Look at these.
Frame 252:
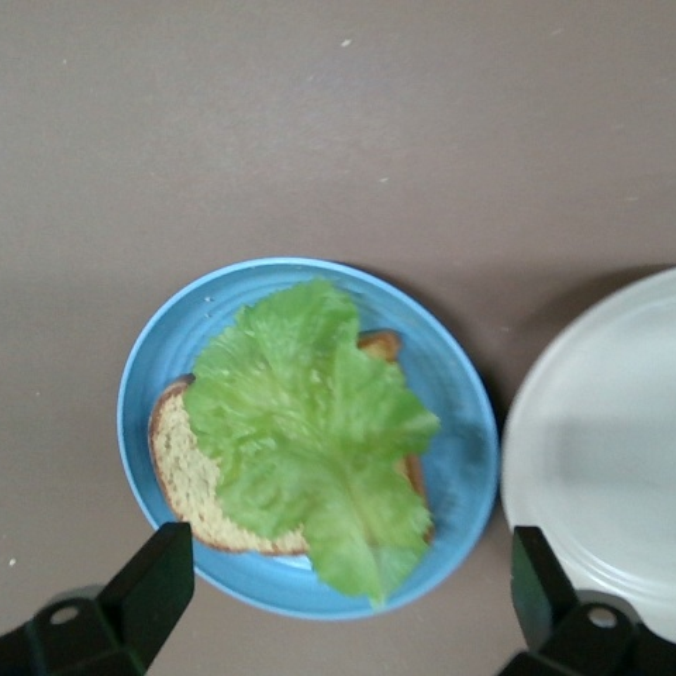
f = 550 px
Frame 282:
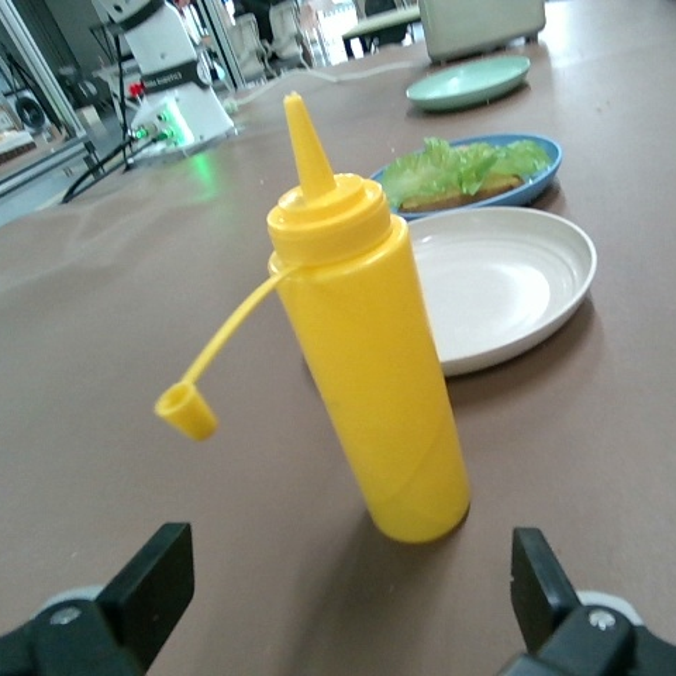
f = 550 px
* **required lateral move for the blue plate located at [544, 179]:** Right.
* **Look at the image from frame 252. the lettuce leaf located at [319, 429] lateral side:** Left.
